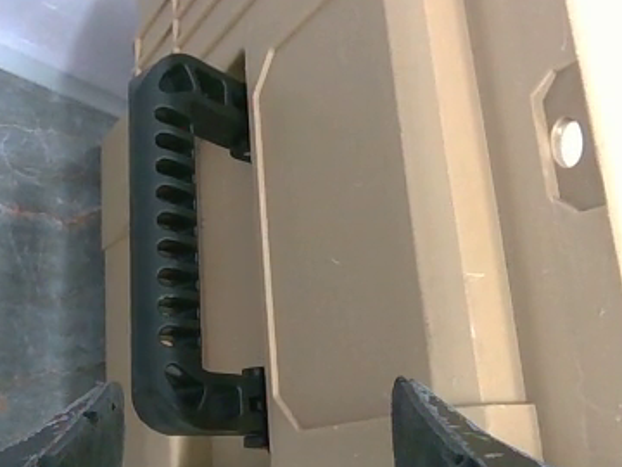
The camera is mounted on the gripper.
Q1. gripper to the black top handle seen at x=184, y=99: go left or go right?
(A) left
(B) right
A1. A

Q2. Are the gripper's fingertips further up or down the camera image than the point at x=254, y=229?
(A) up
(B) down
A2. B

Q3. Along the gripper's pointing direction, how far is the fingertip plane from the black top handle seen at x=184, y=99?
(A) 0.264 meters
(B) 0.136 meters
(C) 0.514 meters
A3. B

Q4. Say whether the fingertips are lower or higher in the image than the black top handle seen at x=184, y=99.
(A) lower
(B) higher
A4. A

